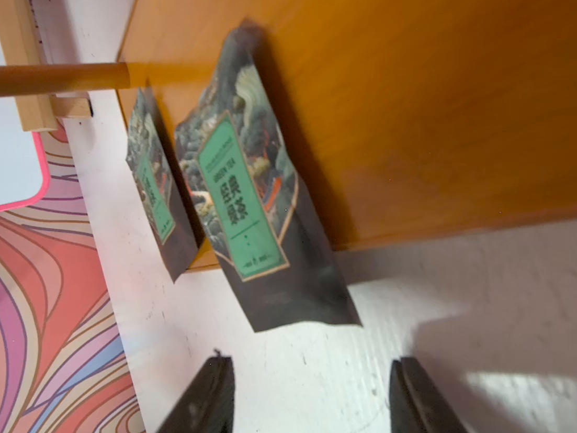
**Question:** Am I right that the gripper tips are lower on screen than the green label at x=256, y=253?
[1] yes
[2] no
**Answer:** 1

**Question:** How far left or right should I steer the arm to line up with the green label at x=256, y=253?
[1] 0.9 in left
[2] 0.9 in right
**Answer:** 1

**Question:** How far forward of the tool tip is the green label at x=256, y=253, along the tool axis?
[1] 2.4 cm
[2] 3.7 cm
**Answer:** 2

